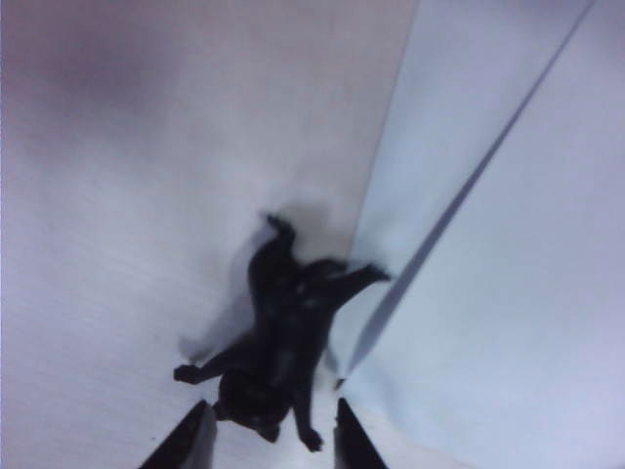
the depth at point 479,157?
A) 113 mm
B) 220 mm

A)

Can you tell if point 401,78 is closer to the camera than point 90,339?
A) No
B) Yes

B)

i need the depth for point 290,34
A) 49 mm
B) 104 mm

B)

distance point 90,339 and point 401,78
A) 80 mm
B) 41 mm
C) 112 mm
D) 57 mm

C)

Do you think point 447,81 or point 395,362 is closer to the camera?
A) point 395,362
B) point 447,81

B)

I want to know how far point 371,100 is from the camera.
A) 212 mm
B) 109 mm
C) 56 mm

B)

